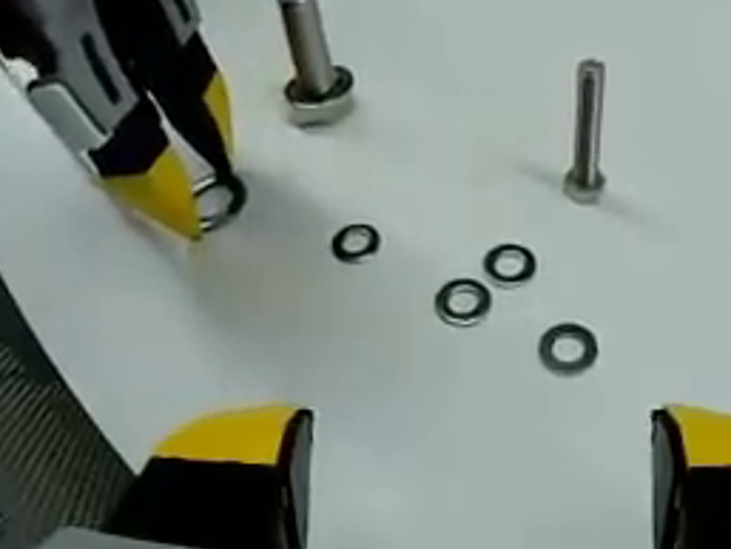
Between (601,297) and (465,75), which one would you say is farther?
(465,75)

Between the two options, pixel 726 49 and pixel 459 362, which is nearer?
pixel 459 362

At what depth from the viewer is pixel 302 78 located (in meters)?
0.278

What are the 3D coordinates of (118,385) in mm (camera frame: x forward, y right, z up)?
(218, -96, -46)

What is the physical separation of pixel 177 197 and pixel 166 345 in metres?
0.058

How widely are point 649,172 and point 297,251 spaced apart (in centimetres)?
15.0

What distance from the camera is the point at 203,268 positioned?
0.247 meters

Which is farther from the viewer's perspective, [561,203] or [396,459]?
[561,203]

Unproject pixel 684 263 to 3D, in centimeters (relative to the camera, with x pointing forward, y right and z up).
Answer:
(19.8, 11.5, 0.1)

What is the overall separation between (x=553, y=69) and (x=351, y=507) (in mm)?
231

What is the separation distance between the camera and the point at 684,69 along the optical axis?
0.870 ft

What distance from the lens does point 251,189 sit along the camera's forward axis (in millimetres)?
272

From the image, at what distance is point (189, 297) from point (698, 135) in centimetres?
23.2

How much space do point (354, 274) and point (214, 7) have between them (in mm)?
296

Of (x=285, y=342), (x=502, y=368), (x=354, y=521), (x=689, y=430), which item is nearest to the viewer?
(x=689, y=430)

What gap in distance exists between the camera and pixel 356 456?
7.23 inches

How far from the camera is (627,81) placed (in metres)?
0.267

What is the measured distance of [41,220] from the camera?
0.292m

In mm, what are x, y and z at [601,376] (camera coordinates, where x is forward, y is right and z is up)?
(181, 74, -35)

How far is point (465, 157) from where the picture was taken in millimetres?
256

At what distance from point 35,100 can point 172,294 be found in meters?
0.095

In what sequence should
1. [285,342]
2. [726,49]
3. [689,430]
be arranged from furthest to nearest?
1. [726,49]
2. [285,342]
3. [689,430]

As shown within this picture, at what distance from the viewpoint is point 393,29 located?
0.339 meters
